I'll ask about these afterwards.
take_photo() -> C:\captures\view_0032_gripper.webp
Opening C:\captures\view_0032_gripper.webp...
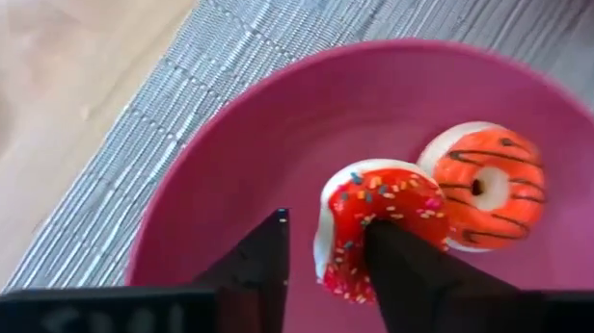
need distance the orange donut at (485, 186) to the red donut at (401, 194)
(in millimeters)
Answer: Straight line: 44 millimeters.
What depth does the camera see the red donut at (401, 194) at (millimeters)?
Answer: The depth is 91 millimeters.
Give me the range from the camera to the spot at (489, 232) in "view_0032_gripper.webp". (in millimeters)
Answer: 109 millimeters or so.
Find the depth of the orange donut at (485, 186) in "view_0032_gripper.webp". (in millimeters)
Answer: Approximately 113 millimeters.
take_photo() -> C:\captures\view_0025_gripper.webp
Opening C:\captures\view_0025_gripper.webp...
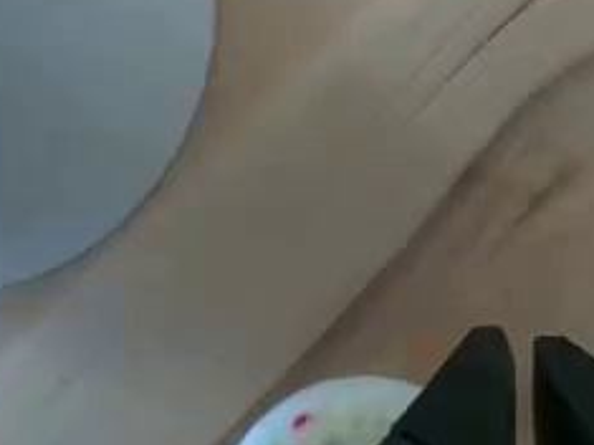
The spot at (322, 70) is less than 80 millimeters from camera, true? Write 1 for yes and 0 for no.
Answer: 0
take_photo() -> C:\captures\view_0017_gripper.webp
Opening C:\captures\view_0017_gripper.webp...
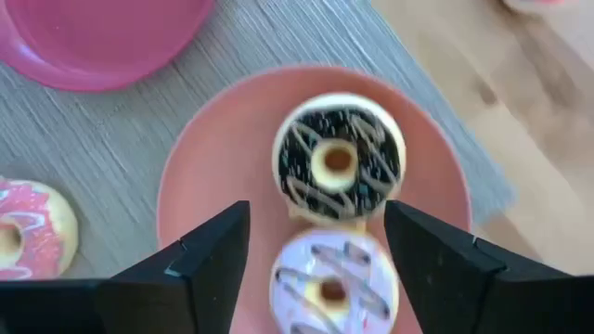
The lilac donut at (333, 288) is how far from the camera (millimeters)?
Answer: 180 millimeters, roughly.
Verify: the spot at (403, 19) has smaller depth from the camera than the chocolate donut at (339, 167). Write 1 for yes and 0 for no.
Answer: 0
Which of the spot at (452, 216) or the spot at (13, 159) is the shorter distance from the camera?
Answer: Going with the spot at (452, 216).
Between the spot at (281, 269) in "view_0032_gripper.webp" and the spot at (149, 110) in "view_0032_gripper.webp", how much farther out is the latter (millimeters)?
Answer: Just about 54 millimeters.
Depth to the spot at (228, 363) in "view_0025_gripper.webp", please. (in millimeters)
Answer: The depth is 152 millimeters.
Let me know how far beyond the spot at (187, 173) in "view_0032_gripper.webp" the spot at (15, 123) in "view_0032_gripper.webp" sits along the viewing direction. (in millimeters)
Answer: The spot at (15, 123) in "view_0032_gripper.webp" is 21 millimeters farther back.
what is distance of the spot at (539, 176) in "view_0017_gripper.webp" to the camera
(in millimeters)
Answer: The depth is 202 millimeters.
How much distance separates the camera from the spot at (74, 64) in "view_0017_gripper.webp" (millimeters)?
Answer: 229 millimeters, roughly.
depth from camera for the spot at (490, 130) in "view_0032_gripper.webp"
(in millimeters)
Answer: Looks like 112 millimeters.
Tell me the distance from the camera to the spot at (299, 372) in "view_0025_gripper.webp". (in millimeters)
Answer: It's 147 millimeters away.
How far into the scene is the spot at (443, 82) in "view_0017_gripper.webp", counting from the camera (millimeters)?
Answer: Somewhere near 207 millimeters.
